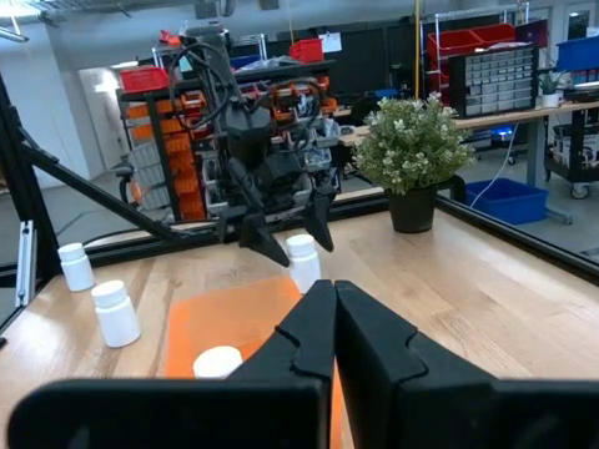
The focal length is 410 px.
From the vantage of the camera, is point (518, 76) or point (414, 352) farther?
point (518, 76)

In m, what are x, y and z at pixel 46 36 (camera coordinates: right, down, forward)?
(-3.090, -2.294, 4.849)

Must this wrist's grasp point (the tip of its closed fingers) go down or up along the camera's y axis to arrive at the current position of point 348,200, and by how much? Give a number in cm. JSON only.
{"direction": "up", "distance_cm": 7.2}

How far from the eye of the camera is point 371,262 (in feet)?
2.05

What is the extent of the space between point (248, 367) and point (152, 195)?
3600mm

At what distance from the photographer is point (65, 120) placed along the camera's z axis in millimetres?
5086

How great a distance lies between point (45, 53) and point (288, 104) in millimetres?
4088

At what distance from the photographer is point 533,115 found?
2931 mm

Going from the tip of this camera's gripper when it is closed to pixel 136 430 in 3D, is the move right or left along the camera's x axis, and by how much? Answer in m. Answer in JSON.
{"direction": "left", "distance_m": 0.024}

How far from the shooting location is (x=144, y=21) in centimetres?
497.6

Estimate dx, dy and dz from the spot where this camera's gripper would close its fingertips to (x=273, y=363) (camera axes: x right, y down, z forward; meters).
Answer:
(-0.013, 0.002, -0.047)

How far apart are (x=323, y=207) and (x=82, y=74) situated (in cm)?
559.0

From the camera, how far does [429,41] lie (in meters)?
4.67

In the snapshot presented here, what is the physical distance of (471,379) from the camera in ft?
0.18

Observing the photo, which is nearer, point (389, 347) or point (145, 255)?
point (389, 347)

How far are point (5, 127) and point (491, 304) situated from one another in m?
0.77

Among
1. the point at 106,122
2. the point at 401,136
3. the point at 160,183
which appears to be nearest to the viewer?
the point at 401,136

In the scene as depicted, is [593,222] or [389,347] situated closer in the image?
[389,347]

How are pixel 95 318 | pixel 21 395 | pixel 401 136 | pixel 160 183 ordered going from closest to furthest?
pixel 21 395, pixel 95 318, pixel 401 136, pixel 160 183

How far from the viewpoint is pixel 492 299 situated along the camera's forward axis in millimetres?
483

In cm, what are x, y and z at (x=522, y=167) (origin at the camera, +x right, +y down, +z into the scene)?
(211.1, -53.8, 383.6)

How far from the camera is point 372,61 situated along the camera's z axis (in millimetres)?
4818

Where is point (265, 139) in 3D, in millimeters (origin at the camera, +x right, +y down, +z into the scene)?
(-48, -118, 560)

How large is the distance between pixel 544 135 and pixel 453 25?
2.31 meters

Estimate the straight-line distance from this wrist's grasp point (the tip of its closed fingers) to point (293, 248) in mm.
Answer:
428

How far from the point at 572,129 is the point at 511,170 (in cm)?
58.2

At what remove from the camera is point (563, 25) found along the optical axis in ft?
15.61
